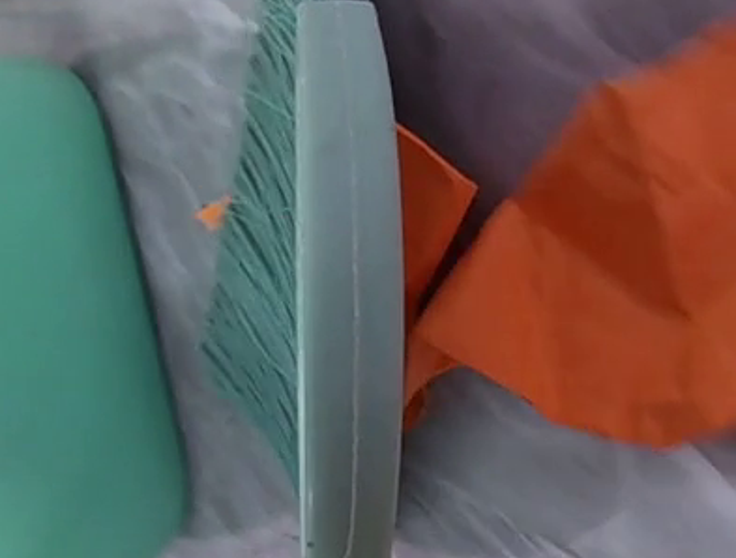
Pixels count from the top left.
(1) camera to the point at 169,364 distance pls
A. 22.5 cm
B. 11.3 cm
Solution: A.
(2) Need depth of the green bristled hand brush near 343,274 from the camera.
A. 4.1 cm
B. 7.6 cm
Solution: B.
(3) What's the distance from my viewpoint to the point at 216,418?
A. 29.7 cm
B. 15.0 cm
C. 21.1 cm
Solution: C.
(4) The point at 75,341 farther than the point at 407,107 by?
A. 62.0 cm
B. 14.0 cm
C. 29.5 cm
D. 6.7 cm
Solution: D.
(5) Is the point at 497,527 located more distant from the camera compared to the point at 667,369?
A. Yes
B. No
Solution: A.
(6) So how far away from us is the point at 154,42 in this picture?
A. 34.2 cm
B. 59.1 cm
C. 11.4 cm
D. 19.8 cm
Solution: D.
(7) I want to know how far the green bristled hand brush near 343,274 is from the point at 169,364.
A. 16.0 cm
B. 6.8 cm
C. 10.4 cm
Solution: A.
